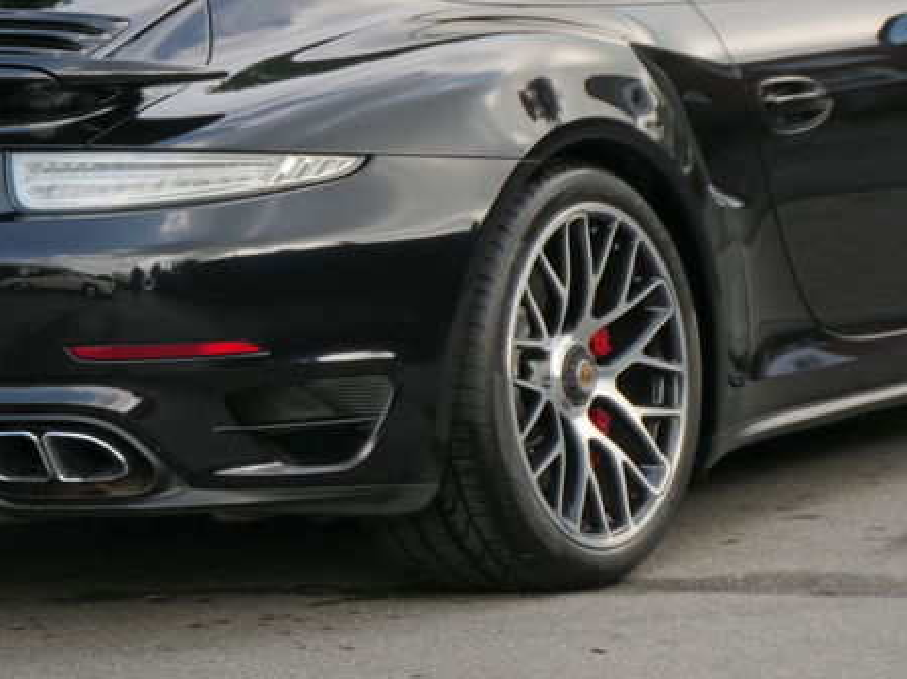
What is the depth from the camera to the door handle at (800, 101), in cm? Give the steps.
Edges: (758, 101), (834, 101)
True size across the view ≈ 12.7 cm
Size in the image = 834 − 758 = 76 px
Focal length ≈ 7290 px
Distance from the camera = focal length × true size / size in the image = 7290 × 12.7 / 76 = 1218.2 cm
